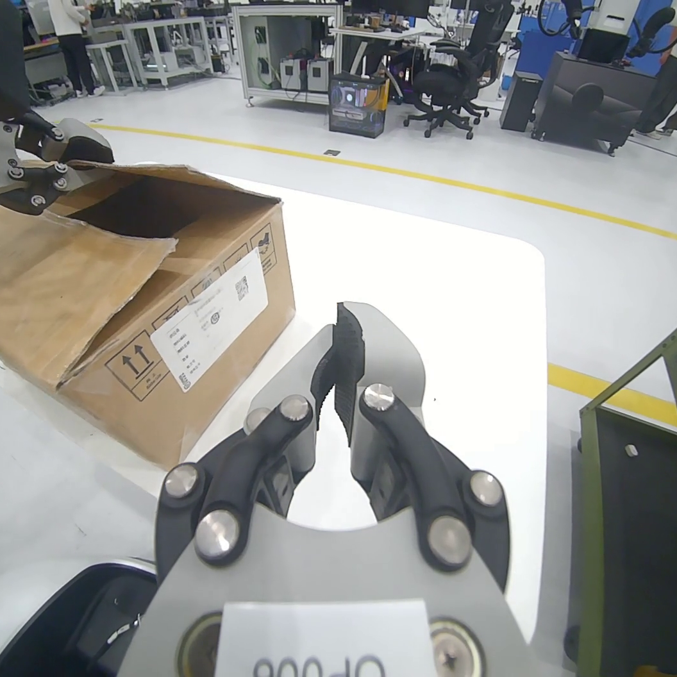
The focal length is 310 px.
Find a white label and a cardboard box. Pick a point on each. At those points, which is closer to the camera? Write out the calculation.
White label: pixel (205, 327), depth ≈ 26.7 cm
Cardboard box: pixel (145, 325), depth ≈ 21.2 cm
Comparison: 21.2 < 26.7
Closer: cardboard box
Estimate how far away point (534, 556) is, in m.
0.245
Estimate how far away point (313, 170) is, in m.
2.275
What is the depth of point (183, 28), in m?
4.044
